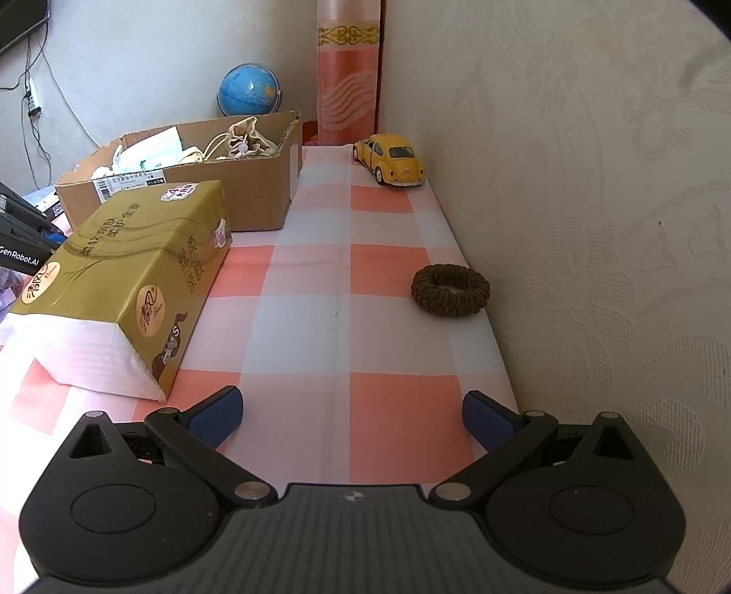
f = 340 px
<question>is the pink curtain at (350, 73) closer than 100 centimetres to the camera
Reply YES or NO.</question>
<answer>YES.</answer>
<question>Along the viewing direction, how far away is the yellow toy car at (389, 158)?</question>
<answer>31.5 centimetres.</answer>
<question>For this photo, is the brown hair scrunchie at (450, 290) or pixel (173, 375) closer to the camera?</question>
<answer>Pixel (173, 375).</answer>
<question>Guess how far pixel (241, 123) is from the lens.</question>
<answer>22.9 centimetres.</answer>
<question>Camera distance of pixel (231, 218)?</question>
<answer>24.8 centimetres.</answer>
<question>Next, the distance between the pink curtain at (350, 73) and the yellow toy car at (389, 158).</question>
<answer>52.8 centimetres.</answer>
